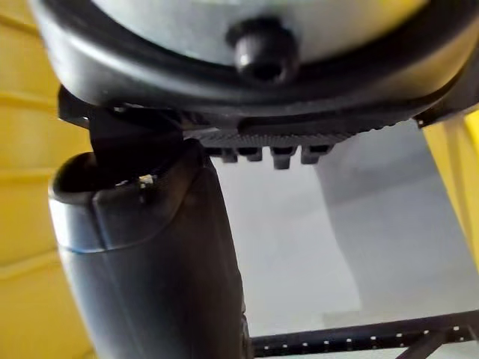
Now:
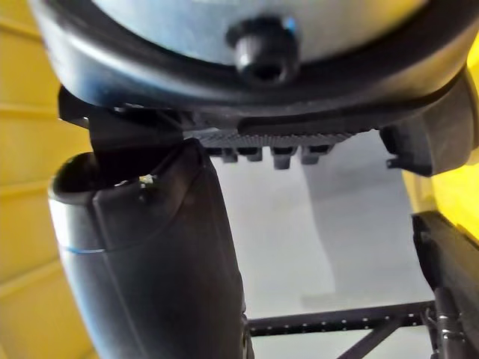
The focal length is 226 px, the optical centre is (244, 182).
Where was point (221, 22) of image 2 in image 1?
moved
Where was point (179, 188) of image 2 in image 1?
on the gripper
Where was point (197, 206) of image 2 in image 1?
on the gripper
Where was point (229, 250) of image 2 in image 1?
on the gripper
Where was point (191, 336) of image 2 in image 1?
on the gripper
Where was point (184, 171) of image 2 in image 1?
on the gripper
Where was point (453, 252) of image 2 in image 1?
out of view
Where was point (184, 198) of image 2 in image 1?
on the gripper
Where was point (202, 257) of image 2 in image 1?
on the gripper
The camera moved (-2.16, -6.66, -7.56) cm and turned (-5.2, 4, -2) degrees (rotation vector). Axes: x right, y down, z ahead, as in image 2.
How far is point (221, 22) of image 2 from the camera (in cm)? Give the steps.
Match in image 1: it moved, so can't triangulate
Depth by eye ≈ 4.9 cm
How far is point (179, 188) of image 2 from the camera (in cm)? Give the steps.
Match in image 1: it moves with the camera, so can't triangulate
Depth by eye ≈ 6.2 cm
